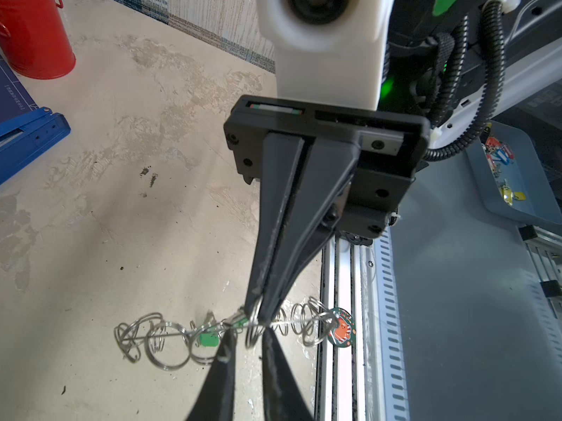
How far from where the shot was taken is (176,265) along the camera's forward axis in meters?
0.305

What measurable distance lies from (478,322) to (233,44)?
2.464ft

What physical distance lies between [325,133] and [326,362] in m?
0.324

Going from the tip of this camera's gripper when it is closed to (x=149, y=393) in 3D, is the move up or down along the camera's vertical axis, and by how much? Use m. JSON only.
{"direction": "down", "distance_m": 0.137}

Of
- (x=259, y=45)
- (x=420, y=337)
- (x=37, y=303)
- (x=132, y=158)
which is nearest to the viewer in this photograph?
(x=37, y=303)

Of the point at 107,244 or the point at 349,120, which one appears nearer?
the point at 349,120

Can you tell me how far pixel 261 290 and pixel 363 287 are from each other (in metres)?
0.358

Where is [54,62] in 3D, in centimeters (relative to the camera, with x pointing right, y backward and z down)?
(-35.9, -32.1, -22.0)

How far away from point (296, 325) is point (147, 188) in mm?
286

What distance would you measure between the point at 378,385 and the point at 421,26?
0.394 metres

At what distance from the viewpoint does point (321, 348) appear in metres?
0.347

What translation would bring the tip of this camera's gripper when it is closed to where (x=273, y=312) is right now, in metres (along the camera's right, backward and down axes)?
(0.010, -0.011, -0.006)

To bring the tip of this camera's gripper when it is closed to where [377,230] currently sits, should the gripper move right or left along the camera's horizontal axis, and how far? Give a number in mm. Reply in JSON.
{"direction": "right", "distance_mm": 71}

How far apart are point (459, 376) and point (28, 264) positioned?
2.034ft

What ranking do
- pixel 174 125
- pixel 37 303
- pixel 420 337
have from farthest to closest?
1. pixel 420 337
2. pixel 174 125
3. pixel 37 303

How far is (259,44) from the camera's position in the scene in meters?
0.571

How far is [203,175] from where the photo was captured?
0.375m

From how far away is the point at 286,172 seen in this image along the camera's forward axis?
11.0cm

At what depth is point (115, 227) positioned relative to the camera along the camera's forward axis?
0.290m

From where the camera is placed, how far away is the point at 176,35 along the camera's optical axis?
492mm

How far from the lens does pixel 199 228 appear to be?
33.8 cm

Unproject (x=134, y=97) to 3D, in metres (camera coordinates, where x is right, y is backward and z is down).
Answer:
(-0.260, -0.382, -0.187)

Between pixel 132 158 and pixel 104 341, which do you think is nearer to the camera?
pixel 104 341

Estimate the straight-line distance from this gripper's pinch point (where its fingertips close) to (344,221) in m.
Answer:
0.090

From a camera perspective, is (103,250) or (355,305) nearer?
(103,250)

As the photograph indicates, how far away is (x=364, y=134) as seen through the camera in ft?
0.405

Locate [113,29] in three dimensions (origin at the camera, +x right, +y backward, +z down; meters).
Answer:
(-0.340, -0.425, -0.344)
